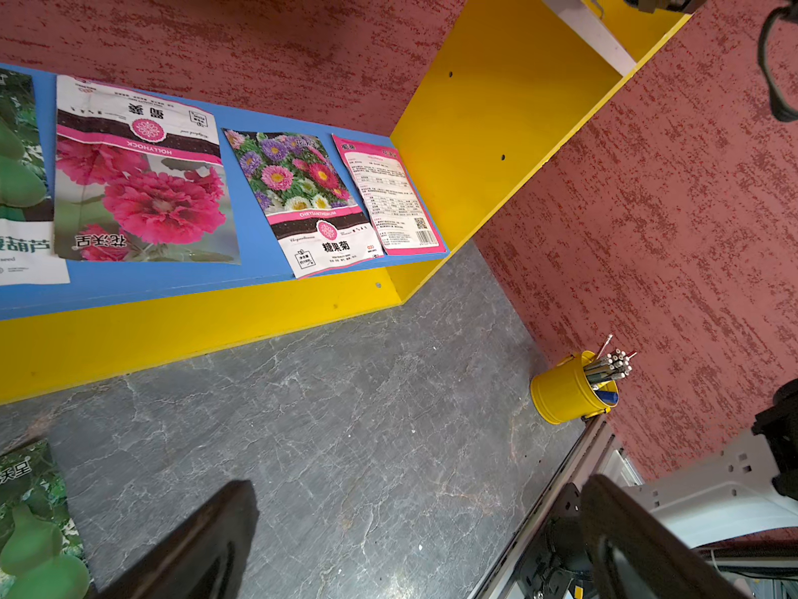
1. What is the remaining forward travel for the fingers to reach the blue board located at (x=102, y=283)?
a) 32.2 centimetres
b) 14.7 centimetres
b
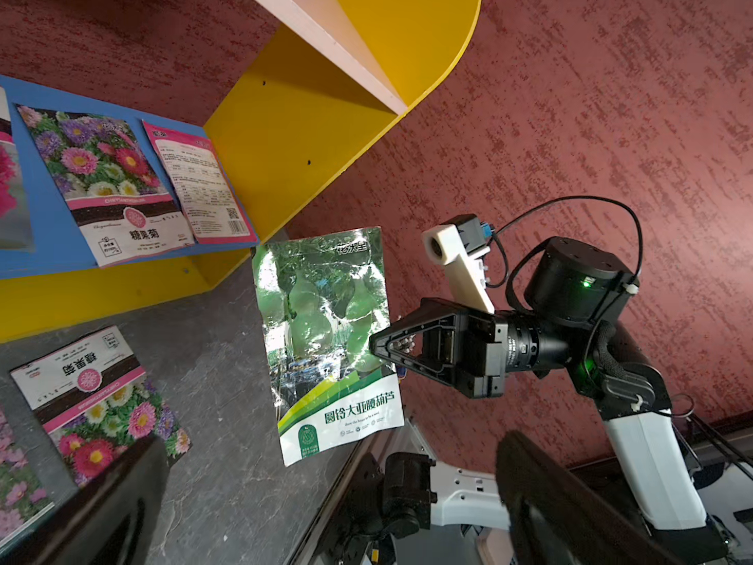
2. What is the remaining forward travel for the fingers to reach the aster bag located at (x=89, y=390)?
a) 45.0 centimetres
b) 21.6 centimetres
b
